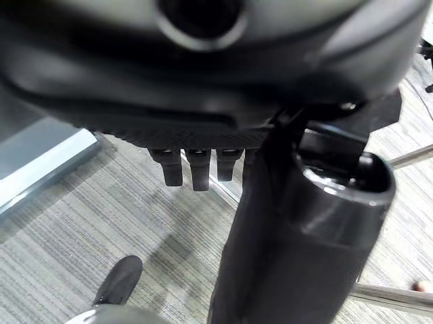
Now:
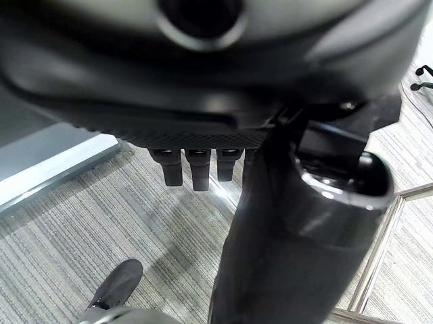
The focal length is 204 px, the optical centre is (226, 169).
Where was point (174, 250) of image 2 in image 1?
[171, 242]
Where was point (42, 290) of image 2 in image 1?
[43, 297]
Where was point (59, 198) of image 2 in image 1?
[45, 204]
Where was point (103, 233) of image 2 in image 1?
[96, 233]
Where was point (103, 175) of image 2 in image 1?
[87, 176]
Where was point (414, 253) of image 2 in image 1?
[404, 217]
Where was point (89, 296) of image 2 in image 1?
[91, 296]
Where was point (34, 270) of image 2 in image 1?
[31, 278]
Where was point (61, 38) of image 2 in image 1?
on the gripper
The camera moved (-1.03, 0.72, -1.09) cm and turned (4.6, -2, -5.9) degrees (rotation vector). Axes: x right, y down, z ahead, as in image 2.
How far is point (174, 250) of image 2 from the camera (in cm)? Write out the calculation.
Match in image 1: (171, 242)
Lens distortion: small
Corrected for the turn = (171, 242) rotated by (-4.6, 2, 5.9) degrees = (169, 254)
Parallax in x = 169 − 174 = -5 px, too small to triangulate
Estimated depth ≈ 54.6 cm
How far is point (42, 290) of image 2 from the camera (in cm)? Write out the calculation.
Match in image 1: (43, 297)
Lens distortion: small
Corrected for the turn = (43, 297) rotated by (-4.6, 2, 5.9) degrees = (34, 296)
Parallax in x = 34 − 42 = -8 px, too small to triangulate
Estimated depth ≈ 46.2 cm
